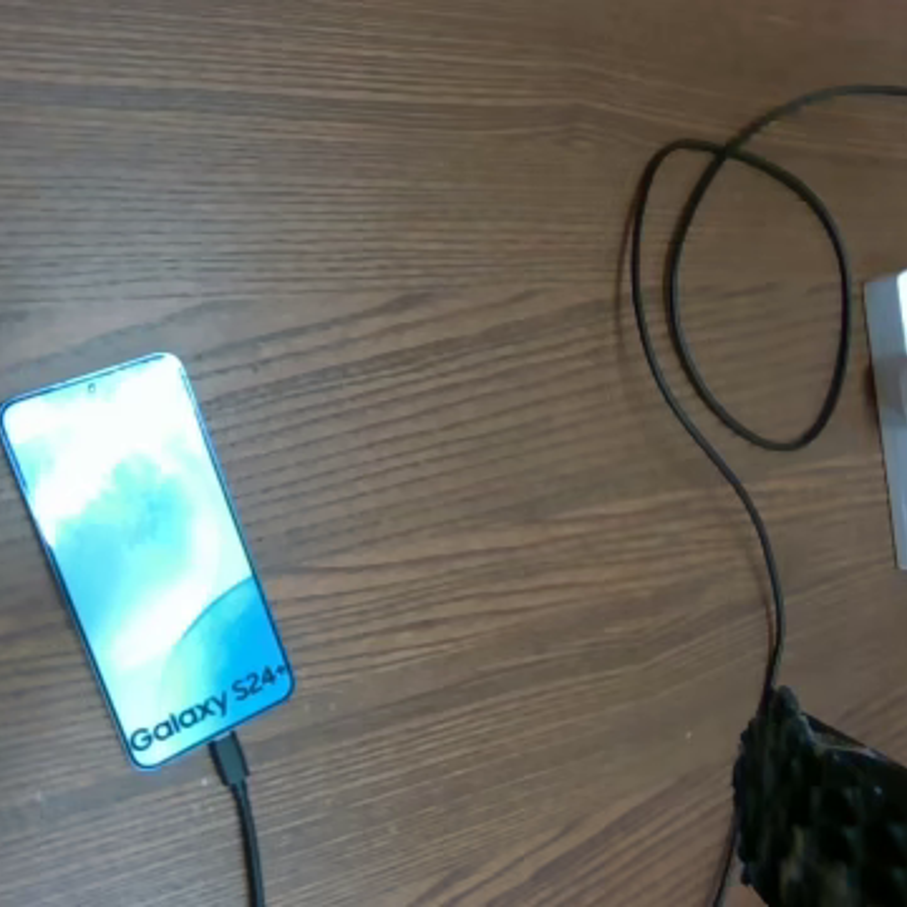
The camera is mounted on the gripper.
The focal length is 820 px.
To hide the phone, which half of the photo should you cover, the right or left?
left

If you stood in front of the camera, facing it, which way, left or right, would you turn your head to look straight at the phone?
right

